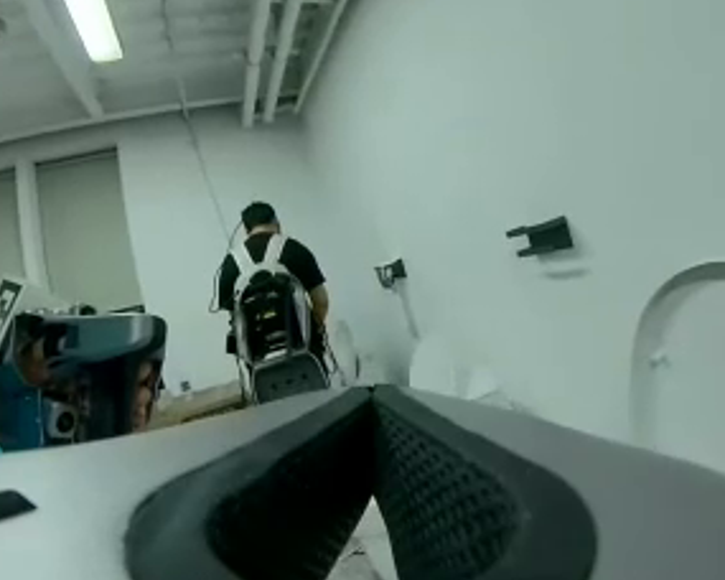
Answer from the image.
[request] Given point x=357, y=367 and point x=306, y=186, return the one farther from the camera.
[reply] point x=306, y=186
[request] Where along the depth axis is point x=59, y=319, counting from the camera? I need it in feet. Number only.
[reply] 0.9
[request] How much greater is the camera distance to point x=36, y=260 than to point x=72, y=54? I need it in feet. Number only.
[reply] 2.3
[request] Depth reading at point x=92, y=29? I need it in feet. Number only.
[reply] 4.5
[request] Distance between point x=92, y=29 and point x=413, y=189 please
I need it in feet. Number only.
[reply] 5.9
[request] What's the depth of point x=413, y=189 in this frame? I need it in feet. Number only.
[reply] 5.7
